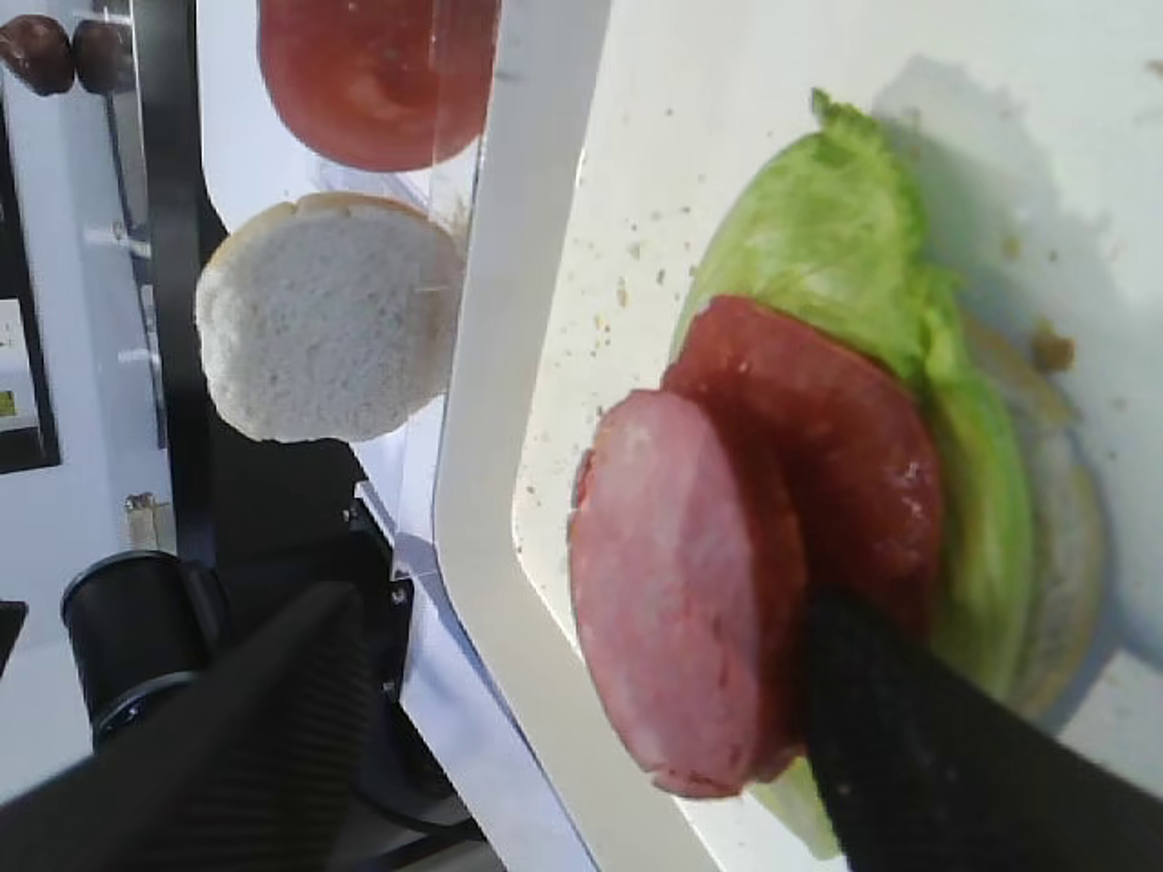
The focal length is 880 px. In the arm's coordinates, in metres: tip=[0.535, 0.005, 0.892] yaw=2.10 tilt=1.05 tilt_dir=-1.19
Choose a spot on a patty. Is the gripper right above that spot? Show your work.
Patty: at (680, 580)
Where the gripper would land: (646, 574)
Error right in the image ≈ 0.007 m
Error up in the image ≈ 0.002 m
Image right, in the arm's axes = (cos(yaw), sin(yaw)) = (cos(2.10), sin(2.10)) = (-0.505, 0.863)
Image up, in the arm's axes = (-sin(yaw), cos(yaw)) = (-0.863, -0.505)
Move = error right * image right + error up * image up = 0.007 * (-0.505, 0.863) + 0.002 * (-0.863, -0.505) = (-0.005, 0.005) m
Target = tip + move = (0.535, 0.005) + (-0.005, 0.005) = (0.530, 0.010) m
Distance to move = sqrt((-0.005)^2 + 0.005^2) = 0.007 m
Lined up (within 0.02 m)? 0.007 < 0.02, so yes
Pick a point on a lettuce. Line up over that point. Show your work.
Lettuce: at (856, 237)
Where the gripper would land: (646, 574)
Error right in the image ≈ 0.000 m
Error up in the image ≈ 0.046 m
Image right, in the arm's axes = (cos(yaw), sin(yaw)) = (cos(2.10), sin(2.10)) = (-0.505, 0.863)
Image up, in the arm's axes = (-sin(yaw), cos(yaw)) = (-0.863, -0.505)
Move = error right * image right + error up * image up = 0.000 * (-0.505, 0.863) + 0.046 * (-0.863, -0.505) = (-0.040, -0.023) m
Target = tip + move = (0.535, 0.005) + (-0.040, -0.023) = (0.495, -0.018) m
Distance to move = sqrt((-0.040)^2 + (-0.023)^2) = 0.046 m
Lined up to begin with (within 0.02 m)? 0.046 >= 0.02, so no
